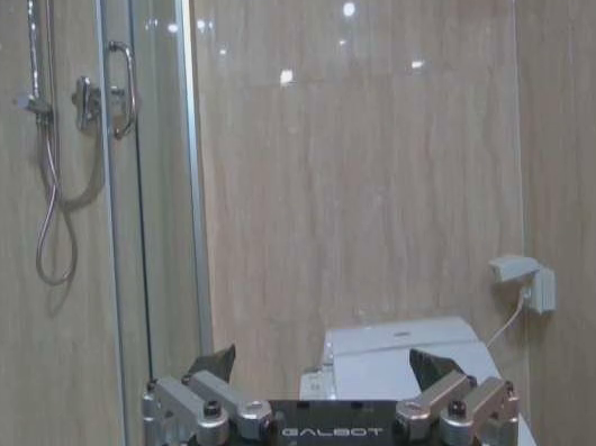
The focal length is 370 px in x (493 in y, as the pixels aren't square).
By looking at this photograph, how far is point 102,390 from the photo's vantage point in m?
1.252

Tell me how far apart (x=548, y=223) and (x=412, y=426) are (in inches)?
46.57

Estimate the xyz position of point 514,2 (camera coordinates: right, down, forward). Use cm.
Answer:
(72.7, -55.4, 122.1)

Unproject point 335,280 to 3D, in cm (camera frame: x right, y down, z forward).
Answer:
(12.7, 14.6, 122.2)

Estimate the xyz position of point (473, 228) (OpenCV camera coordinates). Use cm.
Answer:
(58.8, 1.5, 120.0)

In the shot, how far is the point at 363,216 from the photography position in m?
1.219

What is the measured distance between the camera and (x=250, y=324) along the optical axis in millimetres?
1238

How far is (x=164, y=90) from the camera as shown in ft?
4.093

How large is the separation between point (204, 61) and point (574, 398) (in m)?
1.387

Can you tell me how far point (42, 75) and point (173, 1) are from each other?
49.5cm

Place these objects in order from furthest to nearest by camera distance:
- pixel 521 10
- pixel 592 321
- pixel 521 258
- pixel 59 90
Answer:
pixel 59 90
pixel 521 10
pixel 521 258
pixel 592 321

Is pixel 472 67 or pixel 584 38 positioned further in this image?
pixel 472 67

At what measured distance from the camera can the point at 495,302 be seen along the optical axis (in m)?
1.194

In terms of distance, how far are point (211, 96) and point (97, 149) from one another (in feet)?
1.315

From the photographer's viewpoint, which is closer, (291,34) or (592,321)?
(592,321)

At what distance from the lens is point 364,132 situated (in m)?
1.228

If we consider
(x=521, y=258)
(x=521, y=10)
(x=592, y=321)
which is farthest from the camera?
(x=521, y=10)

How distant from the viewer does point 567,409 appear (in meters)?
1.010

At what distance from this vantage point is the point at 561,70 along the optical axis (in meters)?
1.013

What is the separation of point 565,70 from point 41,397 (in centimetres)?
182.4

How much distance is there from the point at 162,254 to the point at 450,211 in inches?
37.65

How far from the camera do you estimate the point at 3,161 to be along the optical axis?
1302 mm
